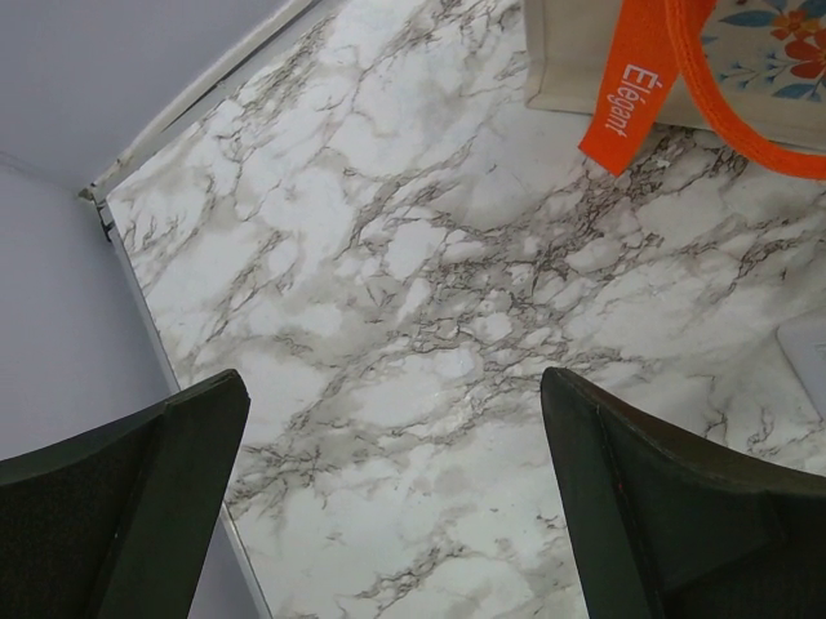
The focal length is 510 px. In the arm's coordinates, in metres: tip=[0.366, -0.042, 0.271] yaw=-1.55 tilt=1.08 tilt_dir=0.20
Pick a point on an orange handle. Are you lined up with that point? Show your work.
Orange handle: pixel (753, 148)
Where the gripper would land if lowered vertically: (510, 393)
Gap right in the picture ≈ 0.146 m
Gap up in the picture ≈ 0.121 m
Picture right, in the arm's axes = (cos(yaw), sin(yaw)) = (cos(-1.55), sin(-1.55)) = (0.021, -1.000)
Picture up, in the arm's axes = (-sin(yaw), cos(yaw)) = (1.000, 0.021)
Move = gap right × picture right + gap up × picture up = 0.146 × (0.021, -1.000) + 0.121 × (1.000, 0.021) = (0.124, -0.143) m
Goal = tip + move = (0.366, -0.042) + (0.124, -0.143) = (0.490, -0.185) m
Distance to move = √(0.124² + (-0.143)²) = 0.189 m
Lined up (within 0.02 m)? 0.189 ≥ 0.02, so no
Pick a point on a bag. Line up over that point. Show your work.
Bag: pixel (758, 50)
Where the gripper would land if lowered vertically: (510, 393)
Gap right in the picture ≈ 0.173 m
Gap up in the picture ≈ 0.211 m
Picture right, in the arm's axes = (cos(yaw), sin(yaw)) = (cos(-1.55), sin(-1.55)) = (0.021, -1.000)
Picture up, in the arm's axes = (-sin(yaw), cos(yaw)) = (1.000, 0.021)
Move = gap right × picture right + gap up × picture up = 0.173 × (0.021, -1.000) + 0.211 × (1.000, 0.021) = (0.215, -0.169) m
Goal = tip + move = (0.366, -0.042) + (0.215, -0.169) = (0.581, -0.211) m
Distance to move = √(0.215² + (-0.169)²) = 0.273 m
Lined up to begin with (within 0.02 m)? 0.273 ≥ 0.02, so no
